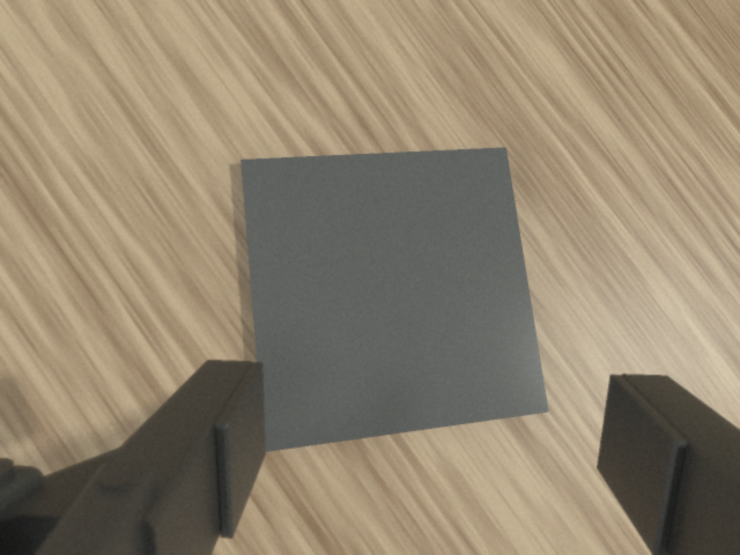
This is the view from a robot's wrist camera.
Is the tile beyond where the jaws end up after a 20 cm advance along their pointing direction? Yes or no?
No
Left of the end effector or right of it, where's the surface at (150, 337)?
Left
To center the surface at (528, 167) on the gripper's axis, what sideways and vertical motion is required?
5.0 cm to the right, then 4.1 cm up
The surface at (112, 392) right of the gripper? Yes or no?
No
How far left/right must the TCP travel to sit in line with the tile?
0.8 cm to the left
